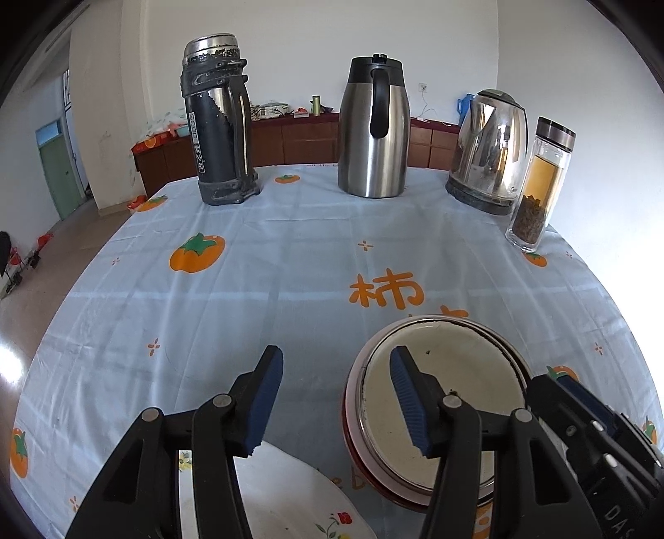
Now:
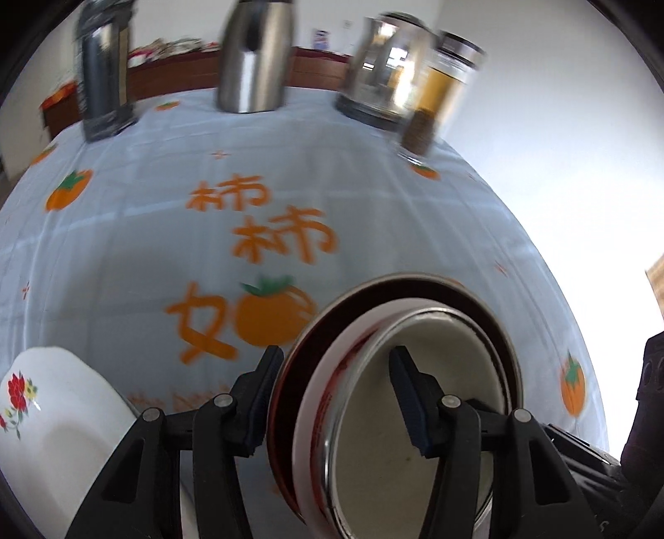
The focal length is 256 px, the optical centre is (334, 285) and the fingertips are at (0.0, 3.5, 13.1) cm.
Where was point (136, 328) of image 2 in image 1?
[308, 415]
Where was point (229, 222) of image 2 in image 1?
[394, 320]
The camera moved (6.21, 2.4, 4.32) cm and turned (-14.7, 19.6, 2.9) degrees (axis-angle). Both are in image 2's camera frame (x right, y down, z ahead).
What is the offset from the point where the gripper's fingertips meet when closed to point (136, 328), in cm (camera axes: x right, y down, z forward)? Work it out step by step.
Same point in image 1: (308, 415)
Lens distortion: too large to triangulate
Estimated depth ≈ 13.4 cm
Right of the camera ≈ -13.5 cm
Down from the camera ≈ 3.0 cm
From the fingertips = (right, down, depth) − fingertips = (-13.5, 3.0, 13.4) − (0.0, 3.5, 13.1) = (-13.5, -0.5, 0.3) cm
If I closed now, would that point be between the fingertips? no
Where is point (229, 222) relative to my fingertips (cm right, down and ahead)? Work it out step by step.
Same point in image 1: (394, 320)
Lens distortion: too large to triangulate
Estimated depth ≈ 19.9 cm
Right of the camera ≈ -9.0 cm
Down from the camera ≈ -5.4 cm
From the fingertips = (right, down, depth) − fingertips = (-9.0, -5.4, 19.9) − (0.0, 3.5, 13.1) = (-9.0, -8.9, 6.8) cm
If I closed now, would that point be between the fingertips? no
